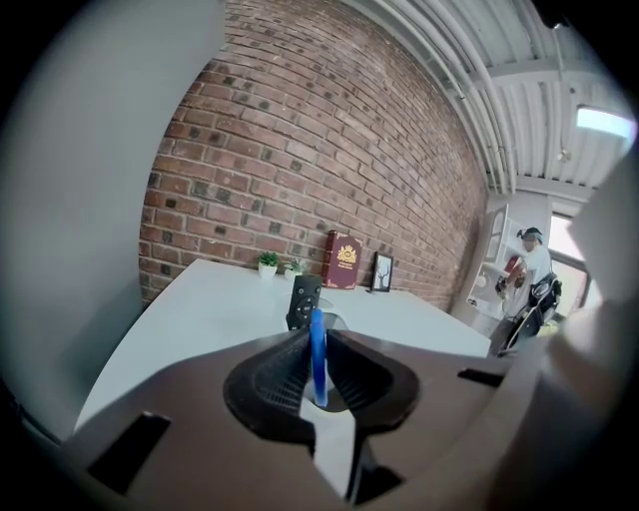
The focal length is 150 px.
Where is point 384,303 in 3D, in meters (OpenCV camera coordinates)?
(0.292, 0.214, 0.622)

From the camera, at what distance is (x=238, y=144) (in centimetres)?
39.9

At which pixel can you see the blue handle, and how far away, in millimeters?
[316,354], 92 millimeters

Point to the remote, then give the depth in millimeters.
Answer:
(303, 298), 165 millimeters

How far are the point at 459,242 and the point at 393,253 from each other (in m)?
1.235

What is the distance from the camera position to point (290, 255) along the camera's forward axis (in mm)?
586

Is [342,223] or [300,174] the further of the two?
[342,223]

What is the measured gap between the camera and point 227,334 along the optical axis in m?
0.220

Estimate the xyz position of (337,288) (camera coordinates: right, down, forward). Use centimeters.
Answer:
(7.7, 13.6, 60.3)

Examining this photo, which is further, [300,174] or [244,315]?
[300,174]

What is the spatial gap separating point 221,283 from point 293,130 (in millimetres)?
567

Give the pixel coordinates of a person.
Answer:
(529, 268)

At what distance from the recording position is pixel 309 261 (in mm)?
627

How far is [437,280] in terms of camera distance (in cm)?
126.7

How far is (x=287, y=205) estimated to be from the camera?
0.527 meters

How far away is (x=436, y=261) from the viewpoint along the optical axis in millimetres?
1144

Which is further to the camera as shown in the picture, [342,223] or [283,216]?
[342,223]

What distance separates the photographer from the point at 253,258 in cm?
53.1

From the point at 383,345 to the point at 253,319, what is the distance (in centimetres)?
28.9

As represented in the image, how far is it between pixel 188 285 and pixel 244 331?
7.69 inches
